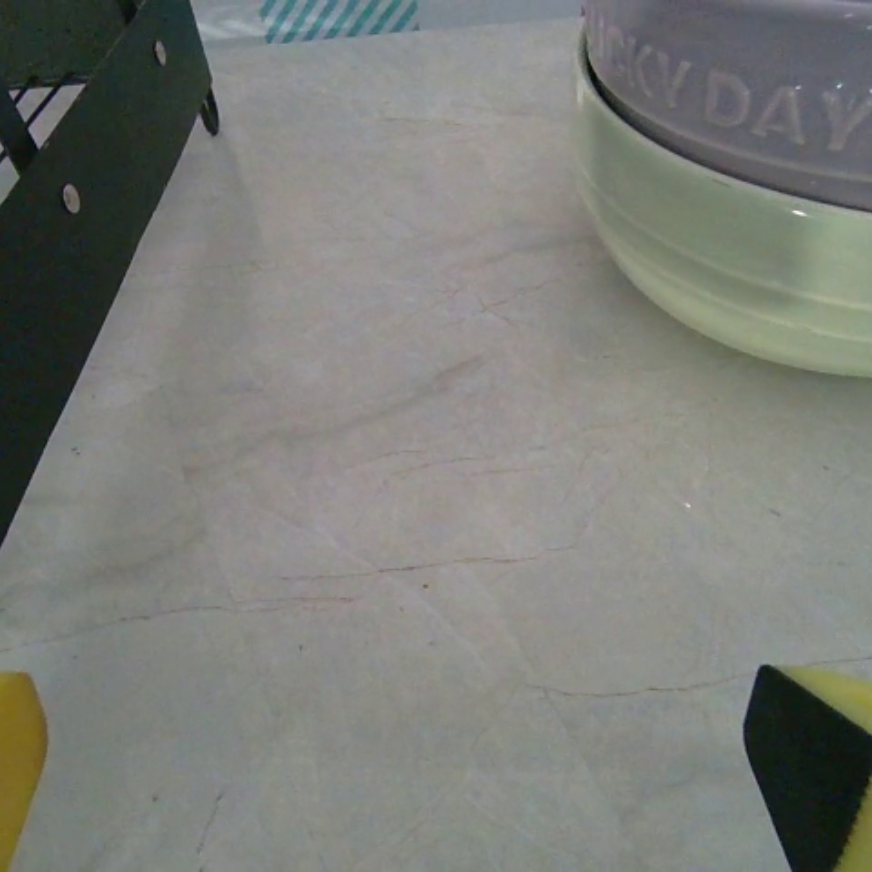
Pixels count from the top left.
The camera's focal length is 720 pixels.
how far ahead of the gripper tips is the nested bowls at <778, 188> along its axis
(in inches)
3.2 inches
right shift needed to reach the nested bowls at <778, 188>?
Yes
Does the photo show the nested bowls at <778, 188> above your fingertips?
Yes
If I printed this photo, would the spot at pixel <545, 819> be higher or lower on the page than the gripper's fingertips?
Lower
